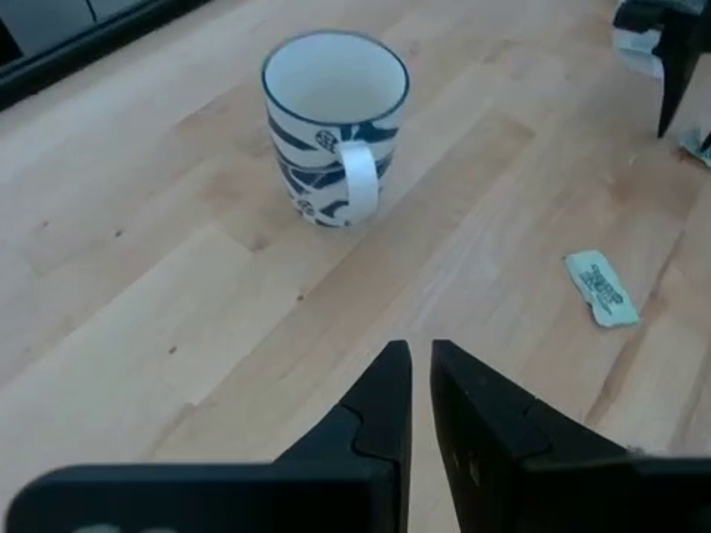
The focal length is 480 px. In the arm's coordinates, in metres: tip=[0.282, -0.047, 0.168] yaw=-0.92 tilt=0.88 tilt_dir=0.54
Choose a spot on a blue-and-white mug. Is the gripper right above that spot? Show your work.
Blue-and-white mug: pixel (334, 76)
Spot straight below the gripper: (349, 469)
Gap right in the image ~ -0.023 m
Gap up in the image ~ 0.226 m
Image right, in the arm's axes = (cos(yaw), sin(yaw)) = (cos(-0.92), sin(-0.92)) = (0.606, -0.796)
Image up, in the arm's axes = (-sin(yaw), cos(yaw)) = (0.796, 0.606)
Move = gap right * image right + gap up * image up = -0.023 * (0.606, -0.796) + 0.226 * (0.796, 0.606) = (0.166, 0.155) m
Target = tip + move = (0.282, -0.047) + (0.166, 0.155) = (0.448, 0.108) m
Length of the move = sqrt(0.166**2 + 0.155**2) = 0.227 m
Lined up (within 0.02 m)? 0.227 >= 0.02, so no
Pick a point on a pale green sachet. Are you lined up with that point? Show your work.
Pale green sachet: pixel (594, 276)
Spot straight below the gripper: (349, 469)
Gap right in the image ~ 0.176 m
Gap up in the image ~ 0.134 m
Image right, in the arm's axes = (cos(yaw), sin(yaw)) = (cos(-0.92), sin(-0.92)) = (0.606, -0.796)
Image up, in the arm's axes = (-sin(yaw), cos(yaw)) = (0.796, 0.606)
Move = gap right * image right + gap up * image up = 0.176 * (0.606, -0.796) + 0.134 * (0.796, 0.606) = (0.213, -0.059) m
Target = tip + move = (0.282, -0.047) + (0.213, -0.059) = (0.495, -0.106) m
Length of the move = sqrt(0.213**2 + (-0.059)**2) = 0.221 m
Lined up (within 0.02 m)? 0.221 >= 0.02, so no
